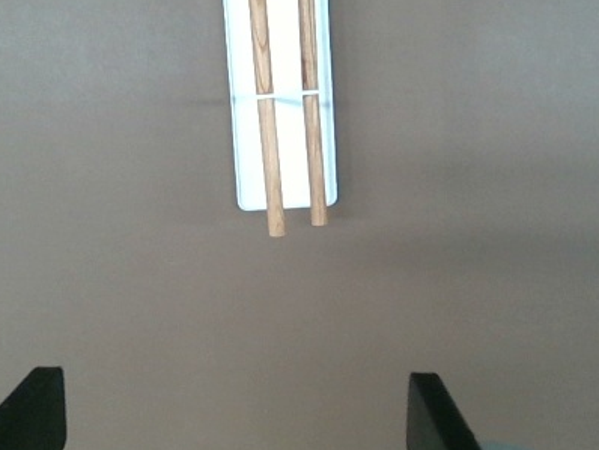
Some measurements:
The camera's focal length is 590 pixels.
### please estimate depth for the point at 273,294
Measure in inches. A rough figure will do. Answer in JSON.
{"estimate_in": 26}

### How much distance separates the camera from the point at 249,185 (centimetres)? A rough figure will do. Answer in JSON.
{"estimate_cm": 62}

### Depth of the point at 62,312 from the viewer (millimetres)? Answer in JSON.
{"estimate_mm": 646}

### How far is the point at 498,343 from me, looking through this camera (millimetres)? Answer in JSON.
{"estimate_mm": 678}

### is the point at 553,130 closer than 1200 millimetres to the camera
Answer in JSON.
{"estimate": true}

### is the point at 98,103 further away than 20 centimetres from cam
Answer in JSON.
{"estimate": true}

